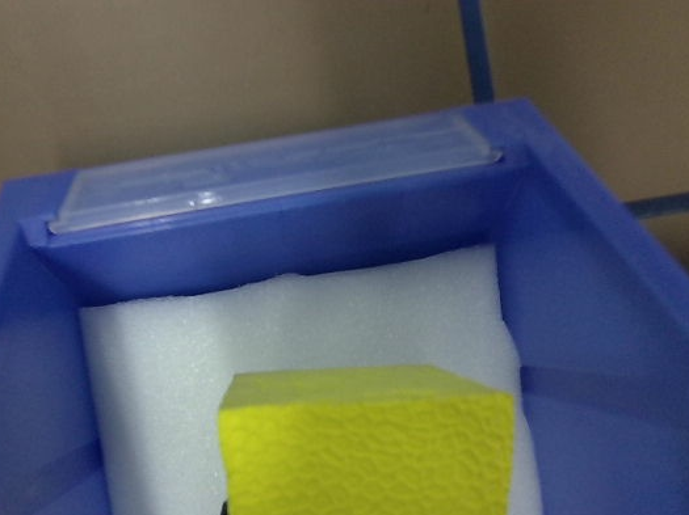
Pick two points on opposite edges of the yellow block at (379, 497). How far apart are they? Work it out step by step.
Real size ≈ 5.7 cm
Edge pixels: (229, 497), (505, 497)
Apparent size = 505 − 229 = 276 px
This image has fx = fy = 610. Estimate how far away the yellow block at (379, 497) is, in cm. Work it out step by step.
Distance = focal length × real size / apparent size = 610 × 5.7 / 276 = 12.6 cm
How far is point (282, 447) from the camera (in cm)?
12.3
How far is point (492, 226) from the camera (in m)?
0.240
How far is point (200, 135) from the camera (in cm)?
27.5
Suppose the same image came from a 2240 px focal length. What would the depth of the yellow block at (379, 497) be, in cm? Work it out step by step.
Distance = focal length × real size / apparent size = 2240 × 5.7 / 276 = 46.3 cm
